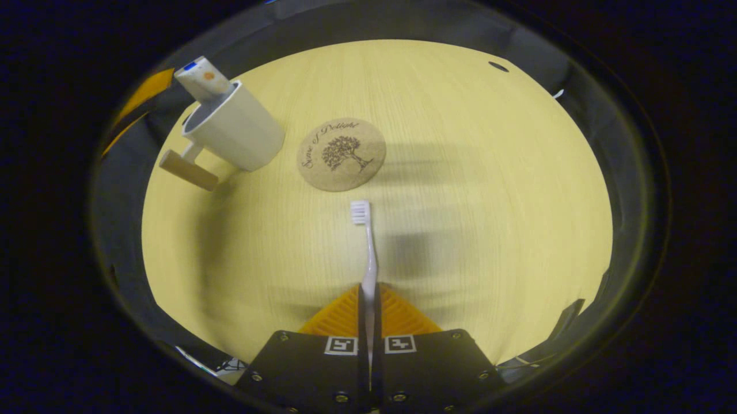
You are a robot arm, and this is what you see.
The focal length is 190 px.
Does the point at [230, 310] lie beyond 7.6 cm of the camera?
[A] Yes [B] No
[A] Yes
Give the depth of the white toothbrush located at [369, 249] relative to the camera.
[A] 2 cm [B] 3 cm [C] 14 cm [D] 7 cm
[C] 14 cm
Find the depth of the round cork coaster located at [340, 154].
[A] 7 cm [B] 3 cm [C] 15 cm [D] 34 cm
[C] 15 cm
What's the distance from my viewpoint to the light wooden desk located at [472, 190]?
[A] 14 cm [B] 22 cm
[A] 14 cm
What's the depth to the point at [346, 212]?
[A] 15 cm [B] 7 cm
[A] 15 cm
